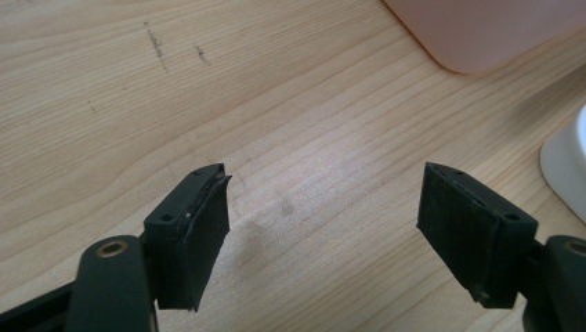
> Which has more distance from the camera: pixel (x=191, y=303) or the pink box at (x=484, y=32)?
Options: the pink box at (x=484, y=32) | pixel (x=191, y=303)
the pink box at (x=484, y=32)
> Quick sanity check: pixel (x=344, y=58) more than 20 centimeters out from the camera?
Options: No | Yes
No
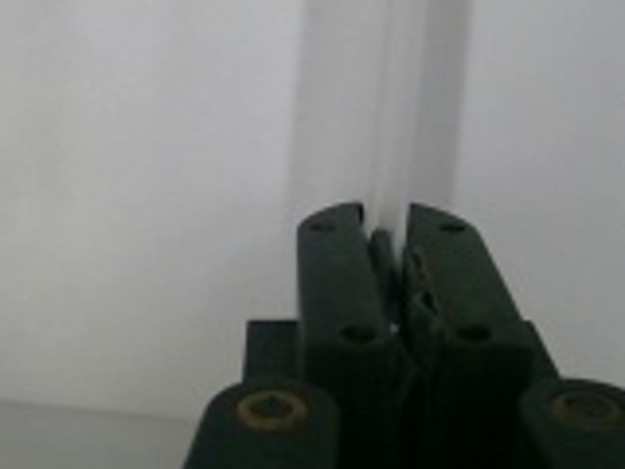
> Which has more distance from the camera: pixel (x=490, y=431) or pixel (x=587, y=252)?
Options: pixel (x=587, y=252) | pixel (x=490, y=431)
pixel (x=587, y=252)
> Quick sanity check: pixel (x=29, y=283) more than 13 centimeters out from the camera?
Options: Yes | No
Yes
